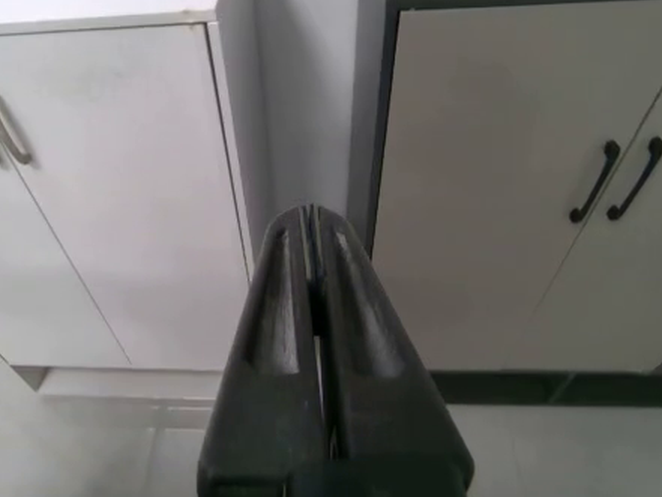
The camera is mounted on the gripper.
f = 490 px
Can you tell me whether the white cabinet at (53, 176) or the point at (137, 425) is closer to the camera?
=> white cabinet at (53, 176)
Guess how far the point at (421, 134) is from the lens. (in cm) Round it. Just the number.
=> 58
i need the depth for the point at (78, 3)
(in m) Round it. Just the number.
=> 0.48
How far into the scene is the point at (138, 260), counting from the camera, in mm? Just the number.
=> 724
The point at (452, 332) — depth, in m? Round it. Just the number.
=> 0.92
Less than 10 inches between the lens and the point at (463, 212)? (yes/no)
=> no
